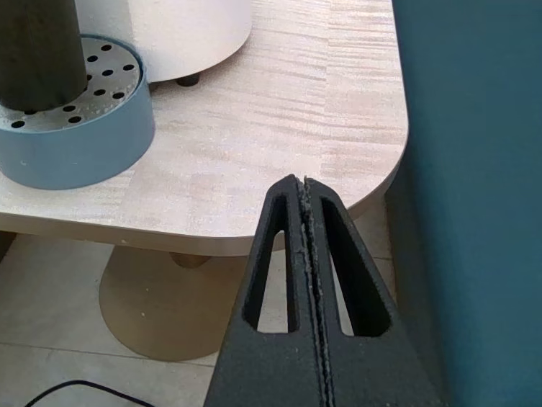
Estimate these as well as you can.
The point at 260,80 — depth? A rough figure will do. Use a full sentence.
=> Relative to the camera, the point at 260,80 sits at a depth of 42 centimeters.
Determine whether the cup located at 4,25 or the point at 437,78 is closer to the camera. Use a full sentence.
=> Comparing the cup located at 4,25 and the point at 437,78, the smaller distance from the camera belongs to the cup located at 4,25.
Could you tell me how far apart the cup located at 4,25 and the point at 171,267 really are? A rough figure will do. Use a full sentence.
=> The real-world distance between the cup located at 4,25 and the point at 171,267 is approximately 93 centimeters.
In terms of distance from the camera, by what margin does the point at 520,9 exceed the point at 112,373? A rough figure will do. Use a full sentence.
=> Relative to the camera, the point at 520,9 is deeper than the point at 112,373 by 23 centimeters.
